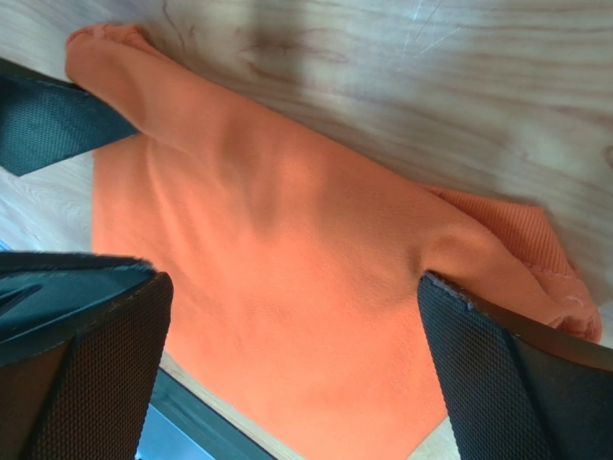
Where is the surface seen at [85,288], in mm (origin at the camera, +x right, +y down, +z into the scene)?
(-73, 19, 135)

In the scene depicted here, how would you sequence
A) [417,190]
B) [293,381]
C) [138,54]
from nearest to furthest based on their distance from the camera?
1. [417,190]
2. [138,54]
3. [293,381]

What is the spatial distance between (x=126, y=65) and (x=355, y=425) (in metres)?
0.20

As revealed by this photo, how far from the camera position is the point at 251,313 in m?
0.20

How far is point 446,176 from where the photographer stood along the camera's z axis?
13.7cm

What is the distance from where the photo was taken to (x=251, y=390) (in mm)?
234

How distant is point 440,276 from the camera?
0.444 ft

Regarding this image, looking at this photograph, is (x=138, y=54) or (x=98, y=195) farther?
(x=98, y=195)

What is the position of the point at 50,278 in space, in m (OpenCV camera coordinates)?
(-0.080, 0.015, 0.125)

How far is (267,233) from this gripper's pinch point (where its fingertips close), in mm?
30

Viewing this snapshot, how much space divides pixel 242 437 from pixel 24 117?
0.34m

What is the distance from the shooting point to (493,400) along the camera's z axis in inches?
3.68

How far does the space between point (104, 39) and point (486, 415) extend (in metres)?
0.20

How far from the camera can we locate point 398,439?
0.20m

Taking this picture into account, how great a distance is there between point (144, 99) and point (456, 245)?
13.5 centimetres

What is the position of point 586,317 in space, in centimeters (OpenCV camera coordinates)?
(8.2, 2.6, 12.1)

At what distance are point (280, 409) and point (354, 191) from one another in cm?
14.6

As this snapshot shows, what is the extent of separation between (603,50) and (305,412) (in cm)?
19.9

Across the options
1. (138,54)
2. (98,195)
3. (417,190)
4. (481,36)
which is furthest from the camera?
(98,195)

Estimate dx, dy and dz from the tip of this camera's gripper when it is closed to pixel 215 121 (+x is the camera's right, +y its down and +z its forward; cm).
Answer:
(-3.2, -5.8, 0.7)

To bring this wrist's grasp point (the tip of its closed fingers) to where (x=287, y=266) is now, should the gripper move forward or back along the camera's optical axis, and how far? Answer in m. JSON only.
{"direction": "forward", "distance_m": 0.025}

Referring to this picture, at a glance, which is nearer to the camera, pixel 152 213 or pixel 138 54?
pixel 138 54

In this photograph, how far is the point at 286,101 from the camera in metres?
0.16

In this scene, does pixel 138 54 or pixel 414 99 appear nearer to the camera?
pixel 414 99

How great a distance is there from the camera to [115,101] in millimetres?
175

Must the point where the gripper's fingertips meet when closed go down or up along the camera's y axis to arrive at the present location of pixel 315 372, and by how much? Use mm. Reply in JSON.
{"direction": "down", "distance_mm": 52}

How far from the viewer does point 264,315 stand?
199mm
